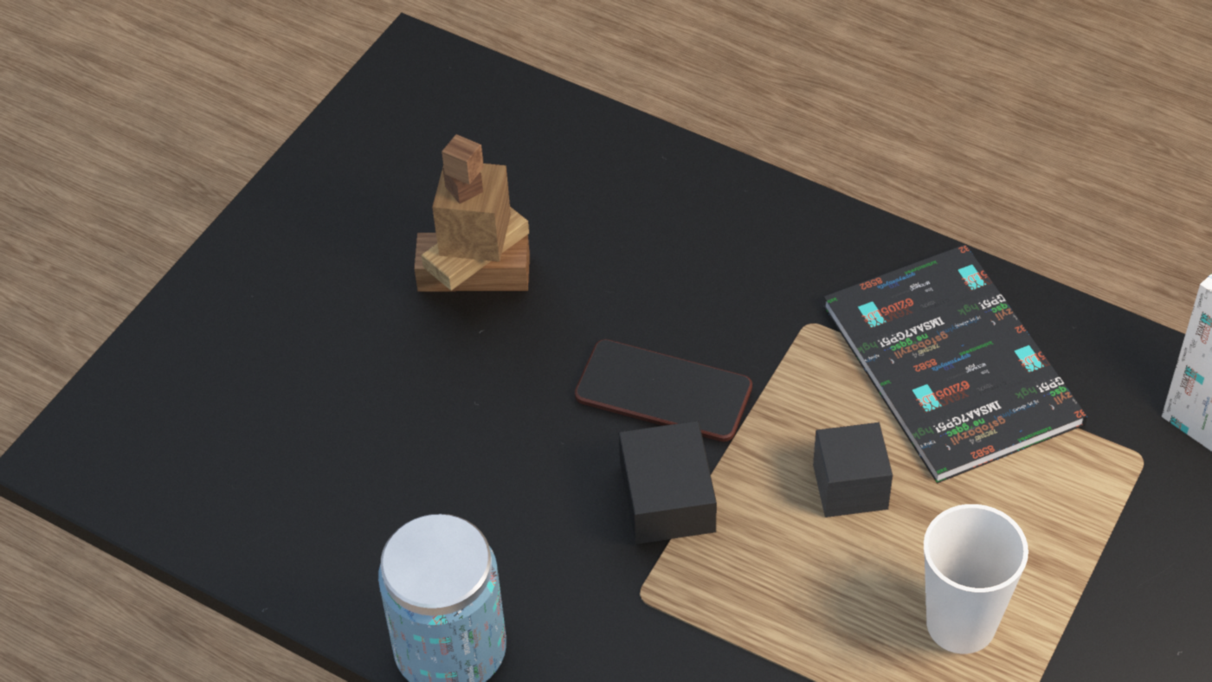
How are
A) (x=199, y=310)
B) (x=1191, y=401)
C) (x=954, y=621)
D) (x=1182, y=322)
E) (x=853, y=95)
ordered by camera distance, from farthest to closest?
(x=853, y=95) → (x=1182, y=322) → (x=199, y=310) → (x=1191, y=401) → (x=954, y=621)

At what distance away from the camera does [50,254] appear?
9.429 feet

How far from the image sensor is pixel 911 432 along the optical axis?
1.848 m

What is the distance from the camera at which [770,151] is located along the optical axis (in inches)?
116.02

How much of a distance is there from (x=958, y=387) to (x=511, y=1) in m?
1.427

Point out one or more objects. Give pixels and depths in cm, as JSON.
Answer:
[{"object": "block", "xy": [462, 159], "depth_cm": 184.2}, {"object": "book", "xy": [953, 363], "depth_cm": 188.9}]

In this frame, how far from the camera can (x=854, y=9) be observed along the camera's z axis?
3.104 metres

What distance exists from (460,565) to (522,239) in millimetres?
411

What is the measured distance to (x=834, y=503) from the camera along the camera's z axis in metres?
1.799

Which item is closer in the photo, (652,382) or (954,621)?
(954,621)

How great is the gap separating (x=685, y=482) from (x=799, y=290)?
0.853ft

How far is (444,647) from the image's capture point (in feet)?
5.463

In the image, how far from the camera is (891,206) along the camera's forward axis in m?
2.884

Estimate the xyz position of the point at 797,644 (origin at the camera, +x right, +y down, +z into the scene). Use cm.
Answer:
(15.0, 23.7, 174.5)

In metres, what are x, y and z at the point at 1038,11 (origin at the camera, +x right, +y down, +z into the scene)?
(0.599, -0.456, 3.092)

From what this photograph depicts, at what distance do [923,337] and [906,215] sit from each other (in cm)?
98.6

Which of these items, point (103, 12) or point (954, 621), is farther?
point (103, 12)

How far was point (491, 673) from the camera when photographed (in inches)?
68.03
